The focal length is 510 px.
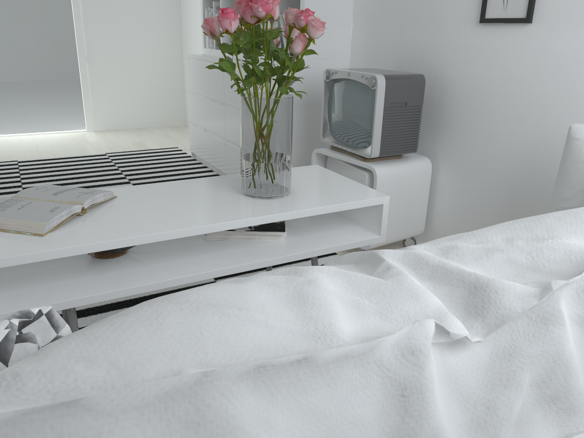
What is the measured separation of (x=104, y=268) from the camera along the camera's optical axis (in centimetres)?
140

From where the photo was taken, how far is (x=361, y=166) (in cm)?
222

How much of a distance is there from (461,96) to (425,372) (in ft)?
6.93

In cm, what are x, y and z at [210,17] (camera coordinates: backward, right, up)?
(-144, -23, 57)

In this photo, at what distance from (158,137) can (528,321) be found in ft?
16.2

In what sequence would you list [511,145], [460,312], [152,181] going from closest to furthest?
[460,312]
[511,145]
[152,181]

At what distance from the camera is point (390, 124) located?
2.15 metres

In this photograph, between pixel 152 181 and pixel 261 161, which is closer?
pixel 261 161

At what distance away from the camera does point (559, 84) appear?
179 cm

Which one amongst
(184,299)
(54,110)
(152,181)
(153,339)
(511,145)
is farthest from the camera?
(54,110)

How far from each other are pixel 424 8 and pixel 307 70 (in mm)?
694

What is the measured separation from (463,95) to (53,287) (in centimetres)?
175

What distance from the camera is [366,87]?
2.15 meters

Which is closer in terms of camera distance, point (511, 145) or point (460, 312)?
point (460, 312)

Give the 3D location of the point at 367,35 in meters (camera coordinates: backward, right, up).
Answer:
(-2.67, 0.40, 0.97)

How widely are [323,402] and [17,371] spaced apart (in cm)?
13

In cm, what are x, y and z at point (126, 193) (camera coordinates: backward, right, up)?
(-159, -52, 8)

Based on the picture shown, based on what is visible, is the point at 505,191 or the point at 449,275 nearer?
the point at 449,275

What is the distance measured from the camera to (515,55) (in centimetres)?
193

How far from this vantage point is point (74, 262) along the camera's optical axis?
1435 mm

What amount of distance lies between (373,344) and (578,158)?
1482 mm

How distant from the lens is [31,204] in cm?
136

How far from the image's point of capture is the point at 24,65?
954 centimetres
